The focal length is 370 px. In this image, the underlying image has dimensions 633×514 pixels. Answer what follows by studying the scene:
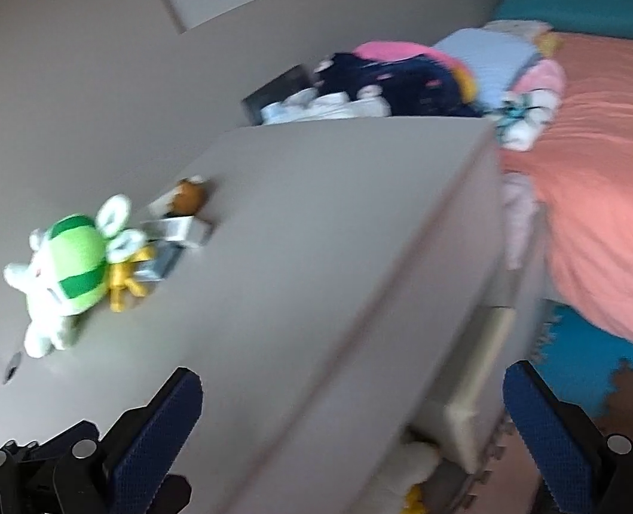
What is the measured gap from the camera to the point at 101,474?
0.204 ft

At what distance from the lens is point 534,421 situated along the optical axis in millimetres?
79

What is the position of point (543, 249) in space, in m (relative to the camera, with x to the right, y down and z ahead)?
(0.455, -0.017, 0.639)

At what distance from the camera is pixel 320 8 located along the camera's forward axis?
0.705 meters

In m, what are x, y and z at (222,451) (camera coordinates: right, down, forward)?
(-0.059, 0.114, 0.192)

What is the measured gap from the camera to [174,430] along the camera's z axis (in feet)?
0.287

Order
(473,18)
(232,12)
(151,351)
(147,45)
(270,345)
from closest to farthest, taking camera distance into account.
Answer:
(270,345) < (151,351) < (147,45) < (232,12) < (473,18)

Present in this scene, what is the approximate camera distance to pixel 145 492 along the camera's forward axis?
6.9 cm

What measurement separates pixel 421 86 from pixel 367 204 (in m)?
0.359

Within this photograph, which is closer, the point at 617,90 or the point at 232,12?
the point at 232,12

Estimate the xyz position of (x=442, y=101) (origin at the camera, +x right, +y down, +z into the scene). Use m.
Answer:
(0.199, -0.255, 0.532)

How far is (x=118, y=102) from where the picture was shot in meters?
0.491

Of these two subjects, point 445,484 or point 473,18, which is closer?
point 445,484

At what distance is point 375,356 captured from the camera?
245 millimetres

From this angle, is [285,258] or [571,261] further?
[571,261]

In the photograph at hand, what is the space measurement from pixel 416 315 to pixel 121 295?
0.291m

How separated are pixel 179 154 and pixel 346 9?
0.555 m

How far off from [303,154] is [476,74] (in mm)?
531

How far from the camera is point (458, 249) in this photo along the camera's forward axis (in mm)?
311

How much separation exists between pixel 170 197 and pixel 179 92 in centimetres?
23.8

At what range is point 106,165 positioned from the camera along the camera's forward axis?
505 millimetres

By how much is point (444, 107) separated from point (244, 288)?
0.451 m

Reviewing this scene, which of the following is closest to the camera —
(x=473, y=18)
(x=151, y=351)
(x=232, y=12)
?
(x=151, y=351)
